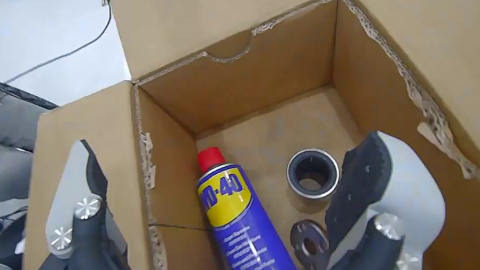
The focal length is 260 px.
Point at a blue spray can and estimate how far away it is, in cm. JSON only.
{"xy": [253, 249], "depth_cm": 25.0}
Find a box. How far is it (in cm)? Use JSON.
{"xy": [448, 49], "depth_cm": 16.7}
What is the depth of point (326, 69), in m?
0.329
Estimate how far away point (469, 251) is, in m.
0.174
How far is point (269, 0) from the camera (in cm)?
24.5
